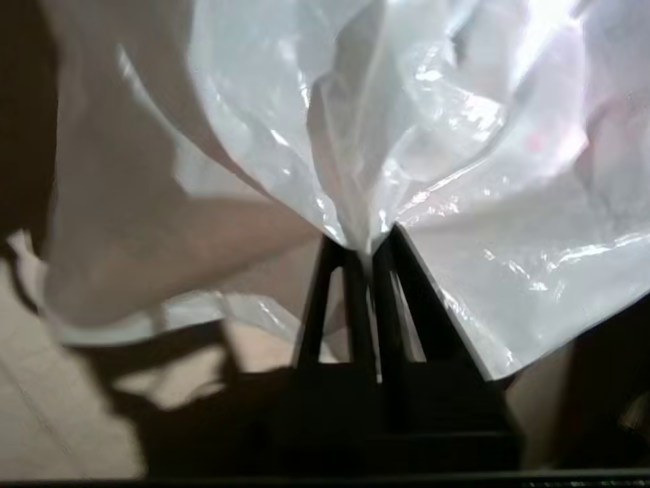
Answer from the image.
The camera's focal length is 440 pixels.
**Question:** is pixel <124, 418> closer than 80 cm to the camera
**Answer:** Yes.

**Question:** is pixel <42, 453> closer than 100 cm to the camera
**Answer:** Yes.

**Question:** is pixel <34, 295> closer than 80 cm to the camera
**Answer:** Yes.

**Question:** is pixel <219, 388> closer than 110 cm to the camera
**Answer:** Yes.

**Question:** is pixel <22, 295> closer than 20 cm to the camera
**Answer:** No.

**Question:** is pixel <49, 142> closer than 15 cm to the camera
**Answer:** No.

